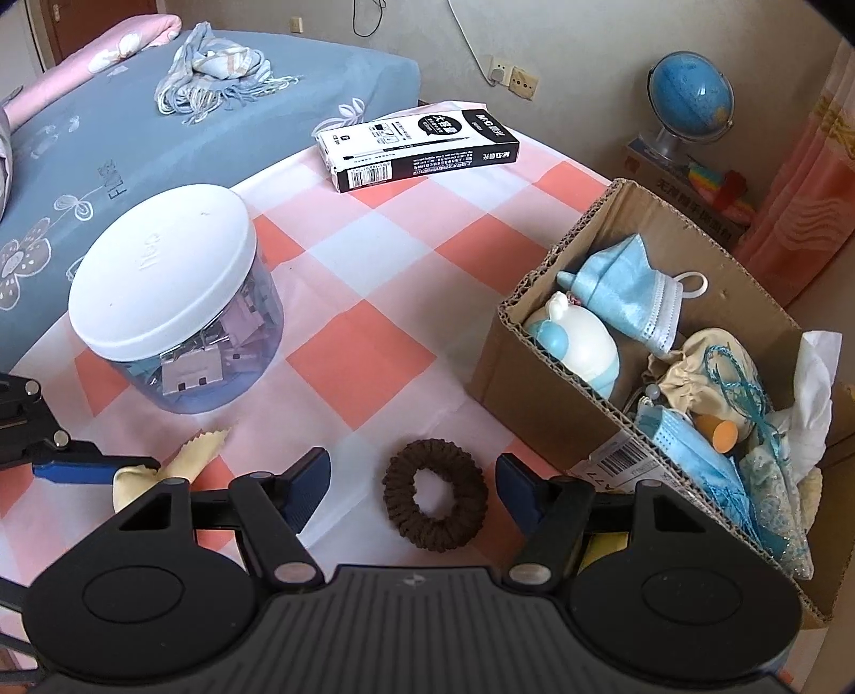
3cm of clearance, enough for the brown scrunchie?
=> No.
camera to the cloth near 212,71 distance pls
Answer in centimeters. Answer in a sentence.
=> The camera is separated from the cloth near 212,71 by 51.0cm.
